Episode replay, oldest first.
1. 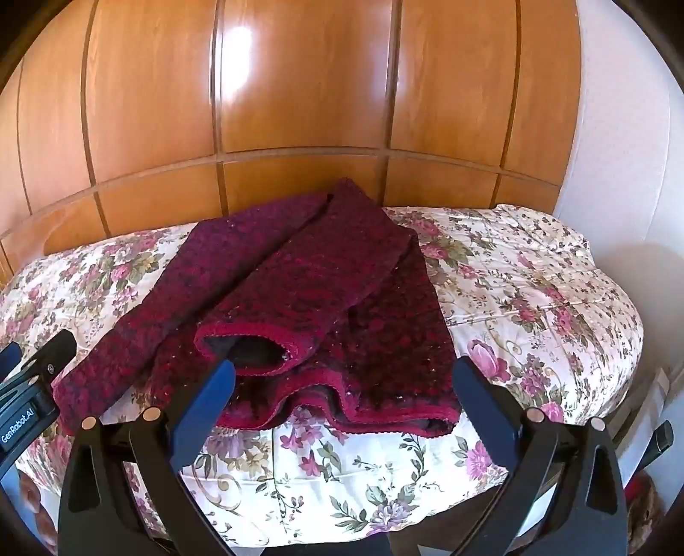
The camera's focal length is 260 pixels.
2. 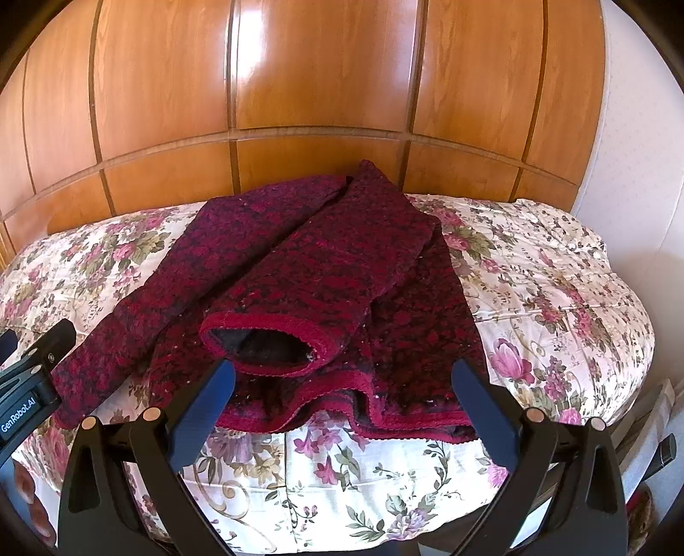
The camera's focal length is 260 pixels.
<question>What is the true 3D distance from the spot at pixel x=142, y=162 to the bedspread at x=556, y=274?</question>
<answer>about 97 centimeters</answer>
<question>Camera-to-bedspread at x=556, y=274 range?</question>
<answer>about 41 centimeters</answer>
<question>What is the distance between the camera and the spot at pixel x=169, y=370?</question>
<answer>about 18 centimeters</answer>
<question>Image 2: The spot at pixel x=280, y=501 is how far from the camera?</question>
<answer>about 14 centimeters</answer>
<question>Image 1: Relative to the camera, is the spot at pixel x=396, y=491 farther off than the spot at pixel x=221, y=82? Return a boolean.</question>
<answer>false</answer>
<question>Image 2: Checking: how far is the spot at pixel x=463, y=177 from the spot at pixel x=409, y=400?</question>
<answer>about 64 centimeters</answer>
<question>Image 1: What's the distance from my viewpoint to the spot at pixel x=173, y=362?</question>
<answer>about 22 centimeters</answer>
